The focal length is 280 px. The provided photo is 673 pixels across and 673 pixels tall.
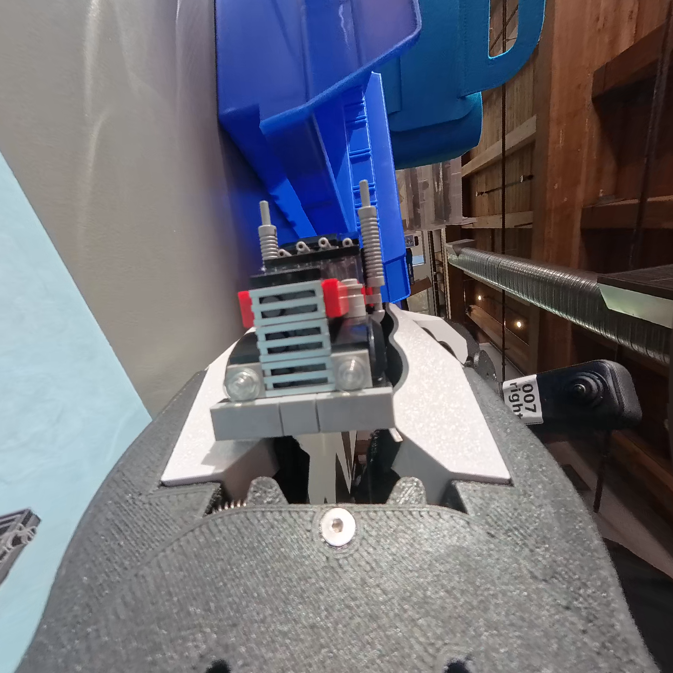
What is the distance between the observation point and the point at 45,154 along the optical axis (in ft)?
0.216

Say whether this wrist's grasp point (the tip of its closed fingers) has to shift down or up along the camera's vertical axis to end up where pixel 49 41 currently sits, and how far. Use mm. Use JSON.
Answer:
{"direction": "up", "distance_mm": 57}

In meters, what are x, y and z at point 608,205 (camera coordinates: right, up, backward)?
(2.688, 1.297, -2.789)

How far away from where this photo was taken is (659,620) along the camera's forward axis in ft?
0.780

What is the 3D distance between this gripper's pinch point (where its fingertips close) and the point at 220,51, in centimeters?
15.2

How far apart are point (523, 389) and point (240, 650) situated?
0.849ft

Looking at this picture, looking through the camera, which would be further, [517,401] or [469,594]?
[517,401]

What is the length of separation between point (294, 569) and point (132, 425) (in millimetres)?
61

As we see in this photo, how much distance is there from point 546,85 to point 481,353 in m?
4.268

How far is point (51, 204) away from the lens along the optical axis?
0.216ft

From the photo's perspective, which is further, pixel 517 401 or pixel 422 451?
pixel 517 401

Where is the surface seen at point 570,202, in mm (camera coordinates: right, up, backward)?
(2607, 1500, -3150)

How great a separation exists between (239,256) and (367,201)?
0.248 ft

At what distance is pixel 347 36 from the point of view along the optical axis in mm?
127

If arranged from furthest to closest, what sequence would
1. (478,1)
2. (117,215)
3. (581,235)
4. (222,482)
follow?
(581,235)
(478,1)
(117,215)
(222,482)

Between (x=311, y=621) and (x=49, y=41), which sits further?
(x=49, y=41)

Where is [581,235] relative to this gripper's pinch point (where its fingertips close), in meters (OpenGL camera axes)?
(2.815, 1.143, -3.094)

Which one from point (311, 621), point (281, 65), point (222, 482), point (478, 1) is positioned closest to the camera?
point (311, 621)

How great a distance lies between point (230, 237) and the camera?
0.145m

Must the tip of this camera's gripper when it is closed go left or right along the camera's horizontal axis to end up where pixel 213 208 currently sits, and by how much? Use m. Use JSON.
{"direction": "left", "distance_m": 0.058}

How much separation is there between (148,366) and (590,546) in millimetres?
113

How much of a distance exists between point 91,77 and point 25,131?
3.3 centimetres

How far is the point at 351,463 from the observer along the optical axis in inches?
15.80

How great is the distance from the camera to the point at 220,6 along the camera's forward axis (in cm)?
15.7

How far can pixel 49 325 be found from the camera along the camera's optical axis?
6.2 centimetres

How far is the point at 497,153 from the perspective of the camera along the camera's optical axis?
15.840 feet

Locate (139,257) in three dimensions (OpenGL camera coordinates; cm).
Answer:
(-6.2, 2.5, -8.8)
